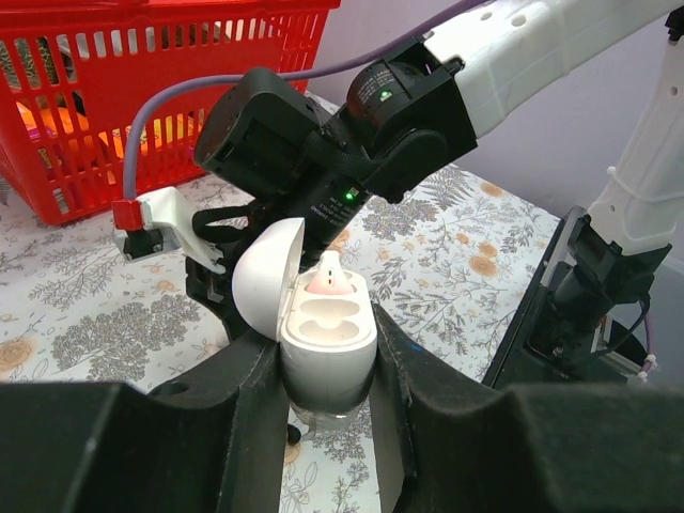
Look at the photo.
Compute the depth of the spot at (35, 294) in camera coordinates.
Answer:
405 mm
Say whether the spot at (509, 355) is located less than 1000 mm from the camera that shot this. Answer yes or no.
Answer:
yes
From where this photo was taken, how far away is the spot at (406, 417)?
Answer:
60 mm
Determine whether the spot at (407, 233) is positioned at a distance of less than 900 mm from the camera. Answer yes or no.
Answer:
yes
